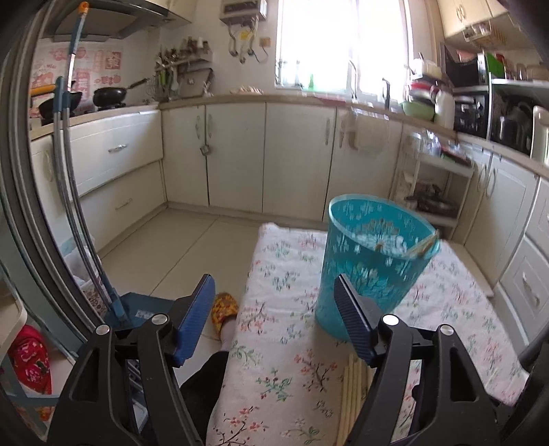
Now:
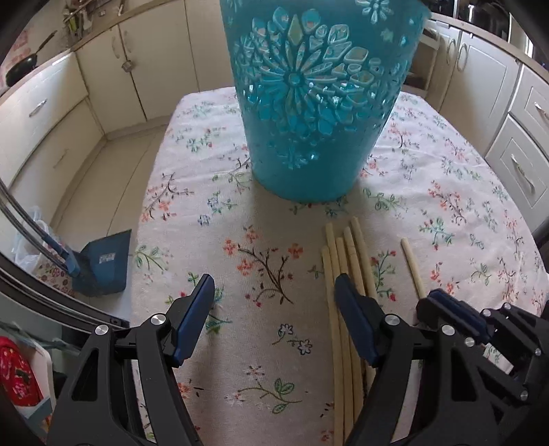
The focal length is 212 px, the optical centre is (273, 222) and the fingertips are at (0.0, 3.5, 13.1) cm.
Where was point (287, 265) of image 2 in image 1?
[327, 373]
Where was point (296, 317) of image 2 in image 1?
[327, 398]
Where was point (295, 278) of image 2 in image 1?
[330, 380]
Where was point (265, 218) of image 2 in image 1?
[319, 345]
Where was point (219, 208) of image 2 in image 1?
[294, 335]
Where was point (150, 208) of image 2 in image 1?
[248, 323]
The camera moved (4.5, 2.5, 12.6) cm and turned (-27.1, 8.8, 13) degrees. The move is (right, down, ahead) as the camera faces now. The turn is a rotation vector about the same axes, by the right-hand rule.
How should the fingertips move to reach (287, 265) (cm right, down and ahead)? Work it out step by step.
Same point in image 1: (327, 373)
Lens distortion: too large to triangulate
Estimated depth ≈ 13.6 cm
Right of the camera = (x − centre x) × depth / focal length = (287 − 273) × 13.6 / 212 = 0.9 cm
Down from the camera = (y − centre y) × depth / focal length = (265 − 222) × 13.6 / 212 = 2.8 cm
Offset = (right, down, depth) − fingertips = (0.9, 2.8, 13.6) − (0.0, 3.5, 13.1) = (0.9, -0.7, 0.5) cm
Between the fingers? maybe
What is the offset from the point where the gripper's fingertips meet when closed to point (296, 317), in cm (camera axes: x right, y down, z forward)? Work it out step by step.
Same point in image 1: (327, 398)
Lens distortion: too large to triangulate
Estimated depth ≈ 11.6 cm
Right of the camera ≈ 1.4 cm
Down from the camera ≈ 5.6 cm
Offset = (right, down, depth) − fingertips = (1.4, 5.6, 11.6) − (0.0, 3.5, 13.1) = (1.4, 2.1, -1.5) cm
Between the fingers? maybe
